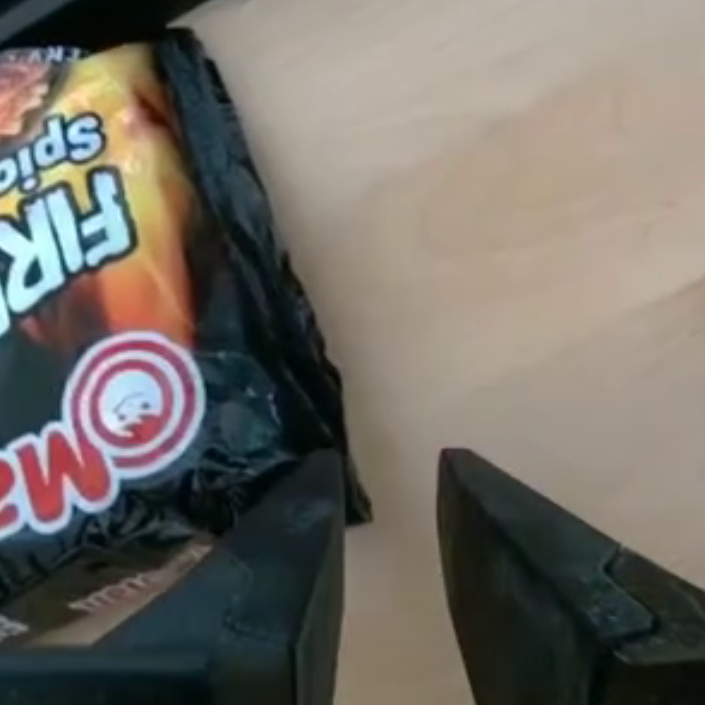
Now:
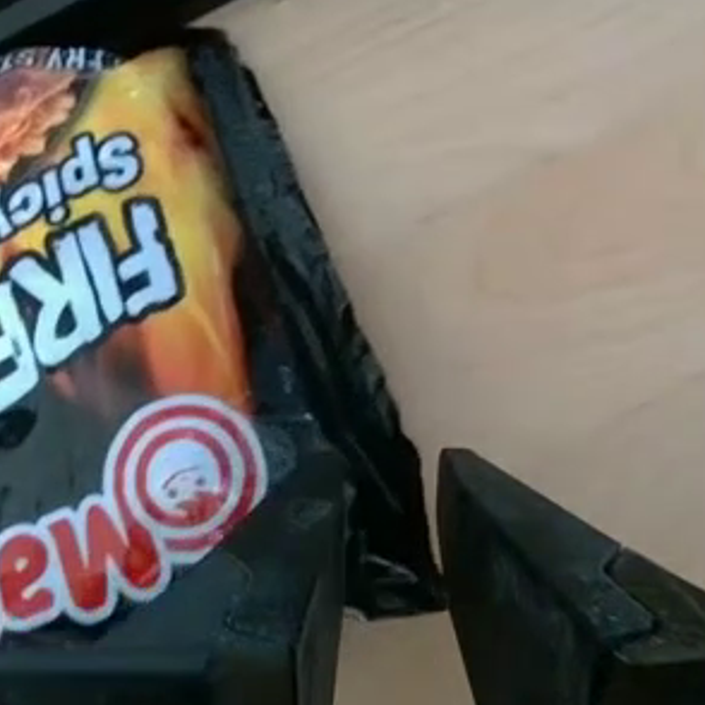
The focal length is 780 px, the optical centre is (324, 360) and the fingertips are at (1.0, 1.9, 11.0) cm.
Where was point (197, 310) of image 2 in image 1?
[148, 260]
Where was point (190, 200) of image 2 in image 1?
[146, 167]
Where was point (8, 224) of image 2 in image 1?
out of view
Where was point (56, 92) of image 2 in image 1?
[32, 81]
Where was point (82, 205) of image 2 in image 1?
[51, 175]
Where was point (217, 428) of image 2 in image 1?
[161, 359]
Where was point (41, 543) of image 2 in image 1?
[9, 465]
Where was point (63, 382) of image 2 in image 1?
[30, 326]
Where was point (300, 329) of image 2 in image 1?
[247, 280]
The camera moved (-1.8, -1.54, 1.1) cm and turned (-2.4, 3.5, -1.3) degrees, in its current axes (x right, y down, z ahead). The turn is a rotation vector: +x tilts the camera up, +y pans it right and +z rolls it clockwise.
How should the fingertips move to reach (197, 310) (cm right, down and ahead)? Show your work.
Same point in image 1: (148, 260)
Lens distortion: small
Corrected for the turn = (148, 260) rotated by (2.4, -3.5, 1.3) degrees = (99, 220)
Disparity in x = 99 − 197 = -98 px
Pixels from centre = 99 − 324 = -225 px
Depth = (focal length × move right − pixels from centre × move ahead) ÷ disparity = (780 × (-1.8) − (-225) × 1.1) ÷ (-98) = (-1404 − (-247.5)) ÷ (-98) = -1156.5 ÷ (-98) = 11.8 cm
Right of the camera = (x − centre x) × depth ÷ focal length = (197 − 324) × 11.8 ÷ 780 = -1.9 cm
Down from the camera = (y − centre y) × depth ÷ focal length = (310 − 360) × 11.8 ÷ 780 = -0.8 cm
Offset = (right, down, depth) − fingertips = (-1.9, -0.8, 11.8) − (1.0, 1.9, 11.0) = (-2.9, -2.7, 0.8) cm
Between the fingers? no
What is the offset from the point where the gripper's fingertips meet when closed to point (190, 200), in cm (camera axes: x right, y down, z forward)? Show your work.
Same point in image 1: (146, 167)
Lens distortion: small
Corrected for the turn = (146, 167) rotated by (2.4, -3.5, 1.3) degrees = (98, 124)
Disparity in x = 98 − 190 = -92 px
Pixels from centre = 98 − 324 = -226 px
Depth = (focal length × move right − pixels from centre × move ahead) ÷ disparity = (780 × (-1.8) − (-226) × 1.1) ÷ (-92) = (-1404 − (-248.6)) ÷ (-92) = -1155.4 ÷ (-92) = 12.6 cm
Right of the camera = (x − centre x) × depth ÷ focal length = (190 − 324) × 12.6 ÷ 780 = -2.2 cm
Down from the camera = (y − centre y) × depth ÷ focal length = (200 − 360) × 12.6 ÷ 780 = -2.6 cm
Offset = (right, down, depth) − fingertips = (-2.2, -2.6, 12.6) − (1.0, 1.9, 11.0) = (-3.2, -4.5, 1.6) cm
Between the fingers? no
